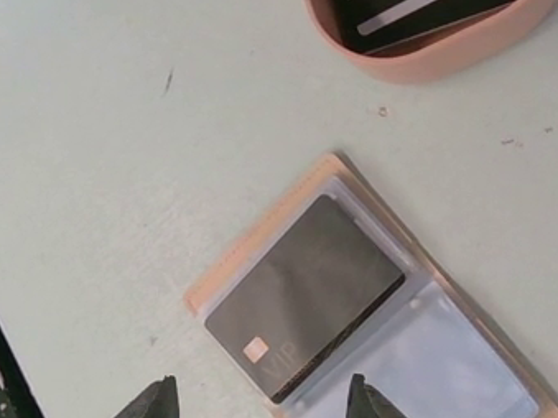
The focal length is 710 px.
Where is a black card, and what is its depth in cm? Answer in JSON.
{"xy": [326, 275], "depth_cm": 31.7}
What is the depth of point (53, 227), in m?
0.399
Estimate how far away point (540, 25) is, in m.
0.290
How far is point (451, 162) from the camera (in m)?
0.306
